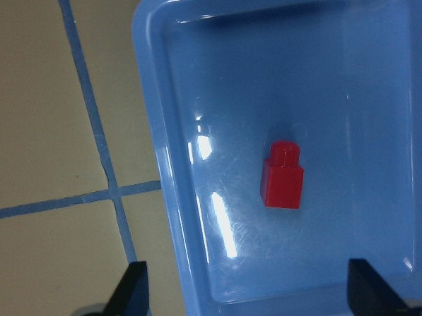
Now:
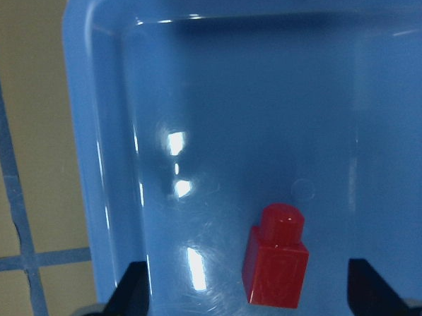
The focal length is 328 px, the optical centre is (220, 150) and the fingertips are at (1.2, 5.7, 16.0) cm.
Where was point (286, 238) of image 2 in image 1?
[287, 161]
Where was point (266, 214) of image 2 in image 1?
[273, 147]
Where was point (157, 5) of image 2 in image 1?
[191, 10]
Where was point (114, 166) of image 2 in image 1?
[170, 124]
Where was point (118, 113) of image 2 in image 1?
[168, 87]
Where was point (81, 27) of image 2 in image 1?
[144, 31]
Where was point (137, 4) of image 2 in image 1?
[177, 11]
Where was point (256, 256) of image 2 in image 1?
[268, 175]
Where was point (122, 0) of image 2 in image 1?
[168, 9]
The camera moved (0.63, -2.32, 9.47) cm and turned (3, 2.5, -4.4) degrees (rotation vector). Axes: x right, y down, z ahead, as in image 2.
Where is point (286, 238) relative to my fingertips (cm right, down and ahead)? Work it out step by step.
In image 1: (287, 161)
Lens distortion: small
Without the rotation = (287, 161) rotated by (-3, -2.5, 4.4) degrees = (271, 183)
Disparity in y = 183 − 238 = -55 px
Pixels from centre = 183 − 150 = 33 px
Depth = (focal length × move down − pixels from centre × move ahead) ÷ disparity = (328 × (-2.32) − 33 × 9.47) ÷ (-55) = (-760.96 − 312.51) ÷ (-55) = -1073.47 ÷ (-55) = 19.5 cm
Right of the camera = (x − centre x) × depth ÷ focal length = (286 − 220) × 19.5 ÷ 328 = 3.9 cm
Down from the camera = (y − centre y) × depth ÷ focal length = (238 − 150) × 19.5 ÷ 328 = 5.2 cm
From the fingertips = (right, down, depth) − fingertips = (3.9, 5.2, 19.5) − (1.2, 5.7, 16.0) = (2.7, -0.5, 3.5) cm
Would the fingertips close on that exact spot? no
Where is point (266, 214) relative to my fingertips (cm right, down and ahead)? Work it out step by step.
In image 1: (273, 147)
Lens distortion: small
Without the rotation = (273, 147) rotated by (-3, -2.5, 4.4) degrees = (258, 168)
Disparity in y = 168 − 214 = -46 px
Pixels from centre = 168 − 150 = 18 px
Depth = (focal length × move down − pixels from centre × move ahead) ÷ disparity = (328 × (-2.32) − 18 × 9.47) ÷ (-46) = (-760.96 − 170.46) ÷ (-46) = -931.42 ÷ (-46) = 20.2 cm
Right of the camera = (x − centre x) × depth ÷ focal length = (266 − 220) × 20.2 ÷ 328 = 2.8 cm
Down from the camera = (y − centre y) × depth ÷ focal length = (214 − 150) × 20.2 ÷ 328 = 3.9 cm
From the fingertips = (right, down, depth) − fingertips = (2.8, 3.9, 20.2) − (1.2, 5.7, 16.0) = (1.6, -1.8, 4.2) cm
Would the fingertips close on that exact spot? no
